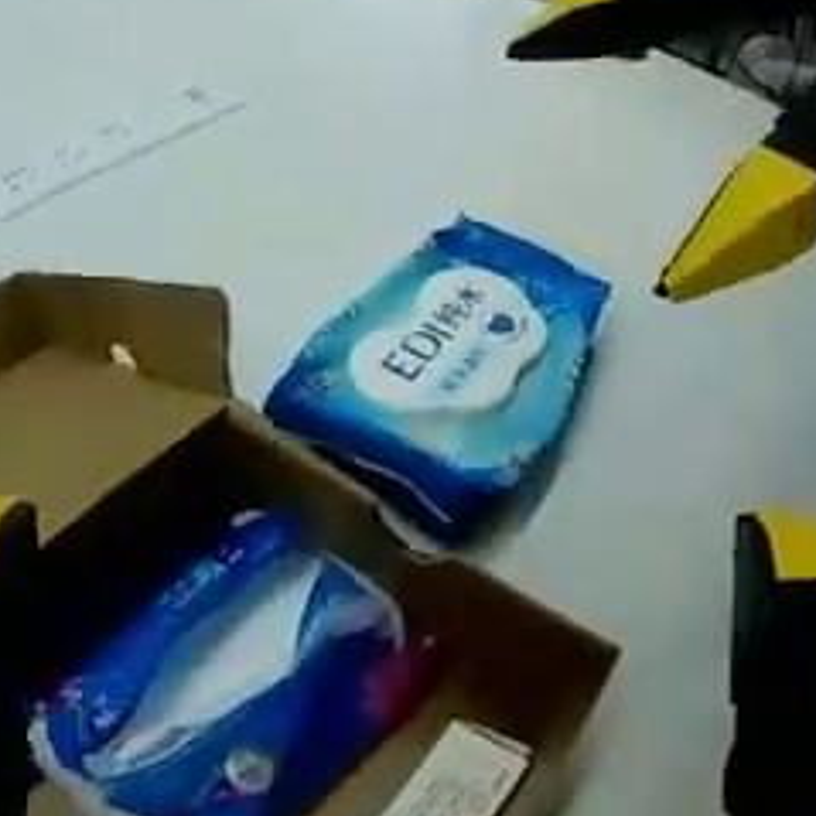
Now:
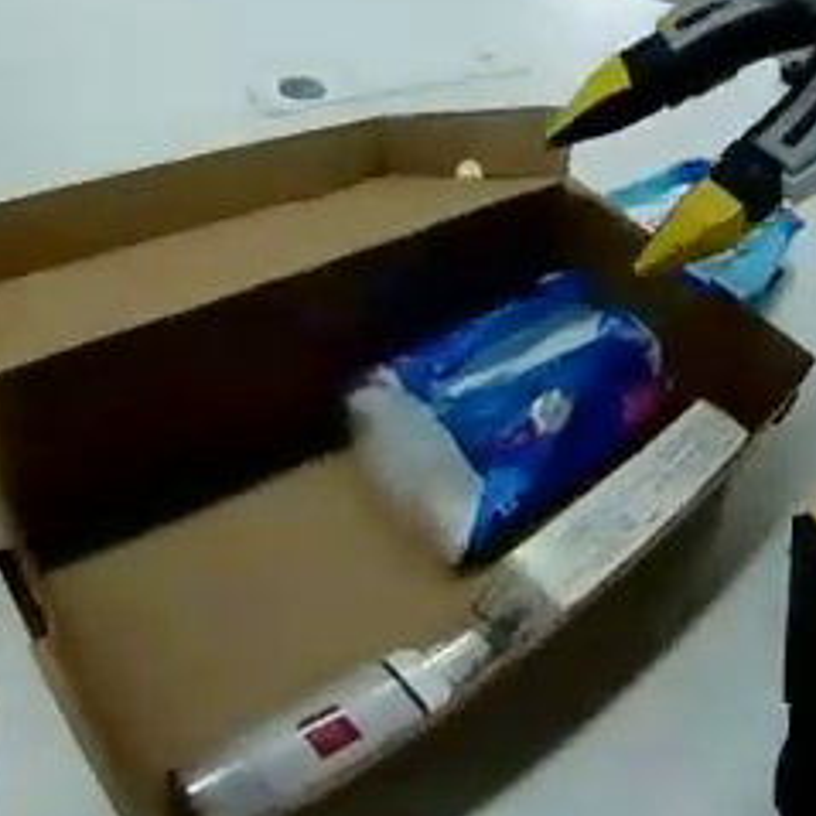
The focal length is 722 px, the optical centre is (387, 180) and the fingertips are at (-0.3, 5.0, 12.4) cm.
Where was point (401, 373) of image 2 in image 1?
[57, 734]
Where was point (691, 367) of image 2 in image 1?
[450, 624]
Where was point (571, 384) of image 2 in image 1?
[271, 733]
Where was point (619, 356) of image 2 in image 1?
[338, 664]
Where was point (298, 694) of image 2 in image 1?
out of view
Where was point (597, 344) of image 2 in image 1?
[300, 667]
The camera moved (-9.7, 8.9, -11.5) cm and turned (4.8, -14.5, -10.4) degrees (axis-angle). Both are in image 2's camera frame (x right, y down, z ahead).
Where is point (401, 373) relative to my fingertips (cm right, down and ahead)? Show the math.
In image 1: (57, 734)
Lens distortion: too large to triangulate
Estimated depth ≈ 28.5 cm
Right of the camera ≈ 0.5 cm
Down from the camera ≈ 7.8 cm
Offset = (right, down, depth) - fingertips = (0.5, 7.8, 28.5) - (-0.3, 5.0, 12.4) = (0.8, 2.8, 16.1) cm
Would the fingertips close on that exact spot? no
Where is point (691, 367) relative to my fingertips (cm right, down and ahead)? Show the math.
In image 1: (450, 624)
Lens distortion: too large to triangulate
Estimated depth ≈ 30.4 cm
Right of the camera ≈ 14.0 cm
Down from the camera ≈ 8.6 cm
Offset = (right, down, depth) - fingertips = (14.0, 8.6, 30.4) - (-0.3, 5.0, 12.4) = (14.3, 3.6, 18.0) cm
Would the fingertips close on that exact spot? no
